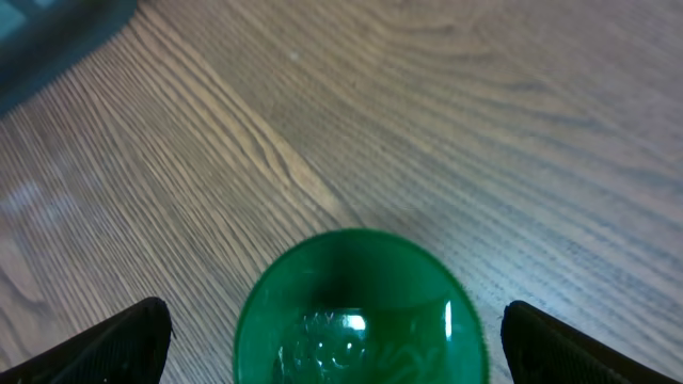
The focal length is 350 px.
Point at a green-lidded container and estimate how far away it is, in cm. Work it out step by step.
Position in the image: (359, 315)
Endpoints: (244, 306), (472, 306)
Size in pixels = 472 - 244 = 228 px
Physical size: about 5.9 cm
Distance = focal length * physical size / size in pixels = 350 * 5.9 / 228 = 9.1 cm
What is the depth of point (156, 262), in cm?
18.9
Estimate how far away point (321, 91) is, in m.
0.20
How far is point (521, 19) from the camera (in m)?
0.20
